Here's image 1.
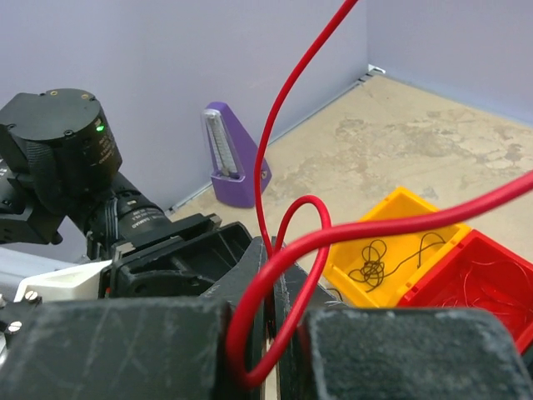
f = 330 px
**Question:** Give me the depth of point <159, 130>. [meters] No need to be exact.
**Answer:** approx. 0.67 m

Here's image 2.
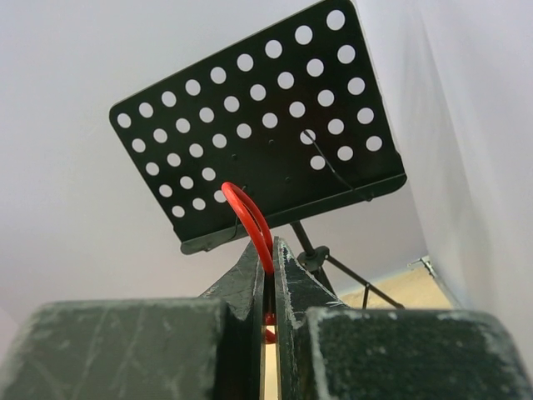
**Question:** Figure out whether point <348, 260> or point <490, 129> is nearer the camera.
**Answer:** point <490, 129>

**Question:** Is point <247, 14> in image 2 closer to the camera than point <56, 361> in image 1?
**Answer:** no

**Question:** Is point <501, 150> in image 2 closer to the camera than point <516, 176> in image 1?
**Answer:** yes

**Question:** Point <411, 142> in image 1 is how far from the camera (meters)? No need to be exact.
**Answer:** approx. 0.67 m

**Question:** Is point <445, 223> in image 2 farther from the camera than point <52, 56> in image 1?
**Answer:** yes

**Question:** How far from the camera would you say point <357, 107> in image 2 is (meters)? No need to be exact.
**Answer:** approx. 0.45 m

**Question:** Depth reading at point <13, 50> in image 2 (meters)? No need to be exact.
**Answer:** approx. 0.66 m

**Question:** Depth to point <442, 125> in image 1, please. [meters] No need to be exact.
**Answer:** approx. 0.68 m

